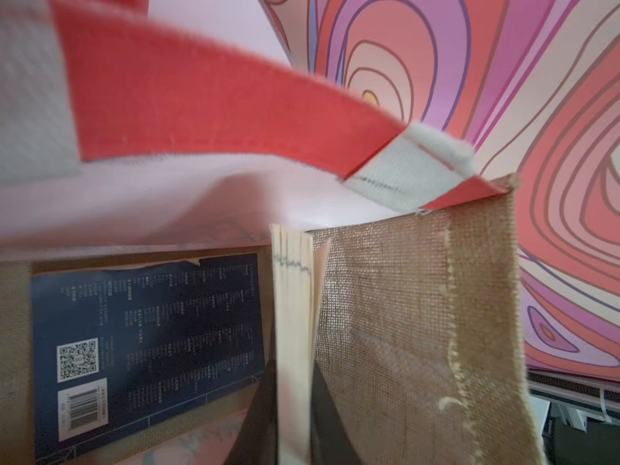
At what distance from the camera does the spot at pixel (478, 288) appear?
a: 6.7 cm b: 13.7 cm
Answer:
b
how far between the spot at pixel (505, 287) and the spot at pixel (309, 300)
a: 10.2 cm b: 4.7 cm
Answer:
a
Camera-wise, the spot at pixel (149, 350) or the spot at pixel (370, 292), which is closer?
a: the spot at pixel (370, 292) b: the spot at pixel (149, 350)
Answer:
a
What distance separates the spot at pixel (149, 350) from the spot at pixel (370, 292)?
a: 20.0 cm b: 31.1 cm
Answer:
a
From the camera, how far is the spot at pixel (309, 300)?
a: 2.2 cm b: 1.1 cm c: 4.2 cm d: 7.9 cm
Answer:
d
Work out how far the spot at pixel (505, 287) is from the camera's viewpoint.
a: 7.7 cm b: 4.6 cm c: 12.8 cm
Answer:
c
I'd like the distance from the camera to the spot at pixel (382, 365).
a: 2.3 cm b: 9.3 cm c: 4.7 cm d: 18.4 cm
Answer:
d
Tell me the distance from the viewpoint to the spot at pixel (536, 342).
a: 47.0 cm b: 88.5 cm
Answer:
a
